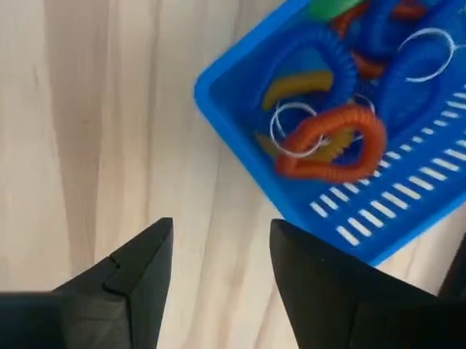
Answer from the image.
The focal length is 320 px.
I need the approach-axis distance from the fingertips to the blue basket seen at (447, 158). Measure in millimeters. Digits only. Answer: 49
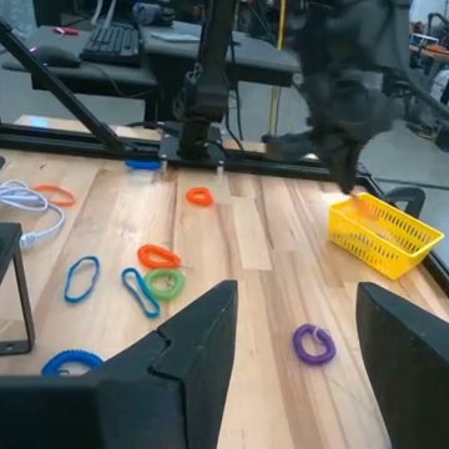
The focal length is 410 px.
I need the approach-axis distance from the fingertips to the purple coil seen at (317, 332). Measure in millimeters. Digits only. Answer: 295
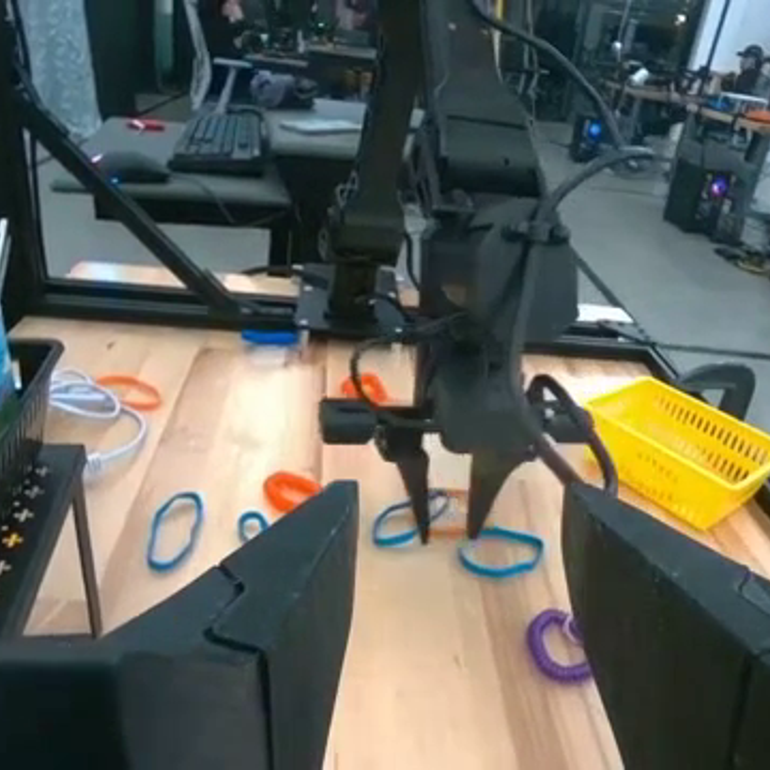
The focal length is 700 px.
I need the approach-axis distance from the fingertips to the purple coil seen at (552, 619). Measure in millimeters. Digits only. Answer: 280
